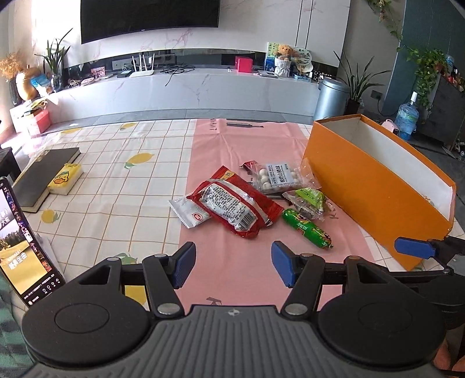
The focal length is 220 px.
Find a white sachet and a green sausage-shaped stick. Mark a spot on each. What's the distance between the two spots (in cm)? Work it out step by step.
White sachet: at (190, 214), depth ≈ 30.9 cm
Green sausage-shaped stick: at (308, 228), depth ≈ 29.3 cm
Gap in the image plane ≈ 16.9 cm
Depth gap = 30.9 − 29.3 = 1.6 cm
Straight-line distance = √(gap in the image plane² + depth gap²) = √(16.9² + 1.6²) = 17.0 cm
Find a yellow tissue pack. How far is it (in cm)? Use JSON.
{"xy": [65, 182], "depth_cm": 32.0}
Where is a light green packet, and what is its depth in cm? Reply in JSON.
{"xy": [309, 201], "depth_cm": 30.9}
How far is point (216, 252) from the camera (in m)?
0.277
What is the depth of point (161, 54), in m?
1.511
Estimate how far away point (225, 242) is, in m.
0.289
